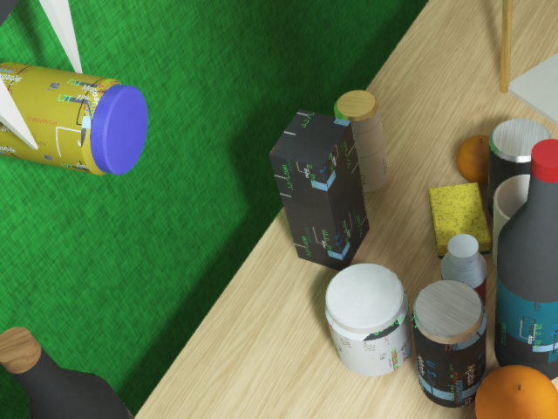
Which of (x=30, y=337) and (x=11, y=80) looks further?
(x=11, y=80)

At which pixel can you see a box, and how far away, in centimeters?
(321, 188), 82.7 centimeters

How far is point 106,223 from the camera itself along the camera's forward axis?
1097 millimetres

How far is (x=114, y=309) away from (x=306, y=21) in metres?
0.61

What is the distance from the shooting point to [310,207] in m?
0.86

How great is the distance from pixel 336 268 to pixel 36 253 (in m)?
0.38

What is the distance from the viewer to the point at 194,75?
46.03 inches

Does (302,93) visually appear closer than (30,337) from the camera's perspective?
No

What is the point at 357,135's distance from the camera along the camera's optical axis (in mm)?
928

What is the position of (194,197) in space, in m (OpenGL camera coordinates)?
(-0.135, 0.019, -1.264)

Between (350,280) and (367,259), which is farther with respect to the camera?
(367,259)

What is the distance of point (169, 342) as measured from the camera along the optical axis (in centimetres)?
132.7

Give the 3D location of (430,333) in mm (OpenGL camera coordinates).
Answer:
(136, -111, -707)

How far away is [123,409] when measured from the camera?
68.8 cm

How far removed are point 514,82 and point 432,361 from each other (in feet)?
1.62

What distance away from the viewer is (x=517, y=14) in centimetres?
117.7

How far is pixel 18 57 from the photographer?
0.88 meters

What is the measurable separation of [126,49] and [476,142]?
46.1 cm
